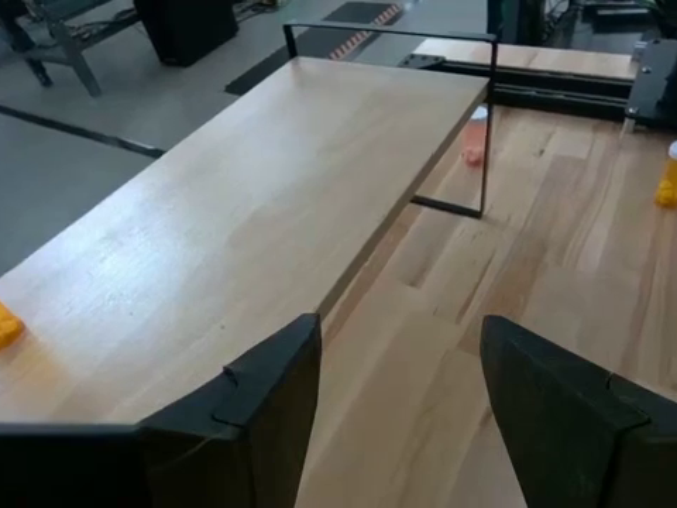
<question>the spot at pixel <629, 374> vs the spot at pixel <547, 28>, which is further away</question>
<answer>spot at pixel <547, 28></answer>
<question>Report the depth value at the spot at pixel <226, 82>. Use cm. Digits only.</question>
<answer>290</answer>
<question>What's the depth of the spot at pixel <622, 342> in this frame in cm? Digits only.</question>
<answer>34</answer>
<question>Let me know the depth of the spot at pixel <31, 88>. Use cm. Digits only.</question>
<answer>338</answer>
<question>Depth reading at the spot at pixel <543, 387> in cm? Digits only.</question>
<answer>8</answer>
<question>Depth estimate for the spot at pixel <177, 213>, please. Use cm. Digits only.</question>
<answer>30</answer>
